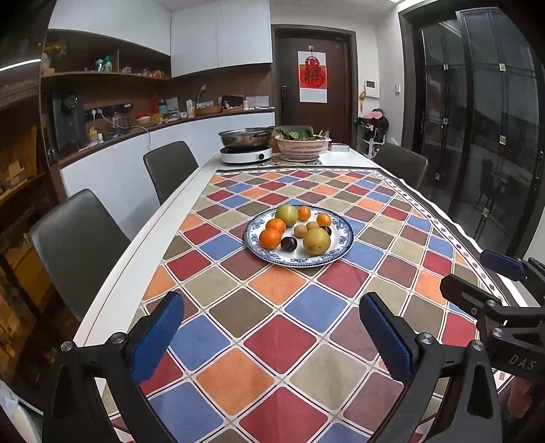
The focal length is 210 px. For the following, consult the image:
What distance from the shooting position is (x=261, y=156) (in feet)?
2.971

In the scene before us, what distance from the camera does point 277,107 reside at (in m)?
2.119

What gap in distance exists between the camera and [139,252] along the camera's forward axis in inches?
15.93

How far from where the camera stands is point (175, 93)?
1897 millimetres

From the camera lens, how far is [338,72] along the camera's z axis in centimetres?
201.2

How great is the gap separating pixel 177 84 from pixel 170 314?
8.428ft

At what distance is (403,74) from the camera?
1390 millimetres

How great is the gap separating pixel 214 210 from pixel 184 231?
0.360 feet

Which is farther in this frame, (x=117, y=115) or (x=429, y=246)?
(x=117, y=115)

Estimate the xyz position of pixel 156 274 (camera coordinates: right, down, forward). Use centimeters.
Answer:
(-21.5, 9.5, 34.2)

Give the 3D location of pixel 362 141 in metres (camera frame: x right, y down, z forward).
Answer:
(1.032, -0.923, 2.175)

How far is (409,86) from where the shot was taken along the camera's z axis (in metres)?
1.387

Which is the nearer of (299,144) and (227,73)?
(299,144)

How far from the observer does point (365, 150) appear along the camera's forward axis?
7.164 ft

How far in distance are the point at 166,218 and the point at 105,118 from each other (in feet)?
4.462

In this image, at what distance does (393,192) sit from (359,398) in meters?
0.640

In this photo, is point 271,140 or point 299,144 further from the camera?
point 271,140

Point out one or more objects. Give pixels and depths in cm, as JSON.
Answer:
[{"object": "steel pot", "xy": [244, 139], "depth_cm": 88.0}, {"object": "blue-and-white plate", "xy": [338, 256], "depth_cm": 35.0}]
